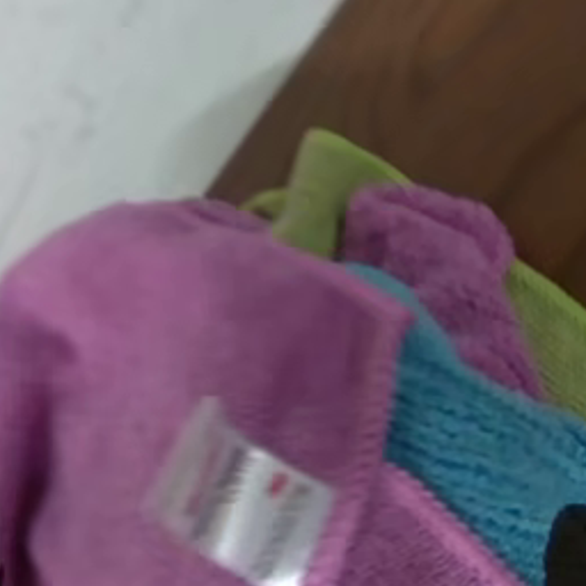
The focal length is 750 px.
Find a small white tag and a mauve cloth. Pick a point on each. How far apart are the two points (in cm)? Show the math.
Small white tag: pixel (239, 502), depth: about 13.7 cm
Mauve cloth: pixel (163, 312), depth: about 16.0 cm
Offset in the image plane: about 3.8 cm
Depth offset = 16.0 - 13.7 = 2.3 cm
Distance = sqrt(offset in the image plane^2 + depth offset^2) = sqrt(3.8^2 + 2.3^2) = 4.4 cm
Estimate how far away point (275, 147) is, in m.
0.287
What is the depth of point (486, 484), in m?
0.140
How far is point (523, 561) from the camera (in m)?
0.134
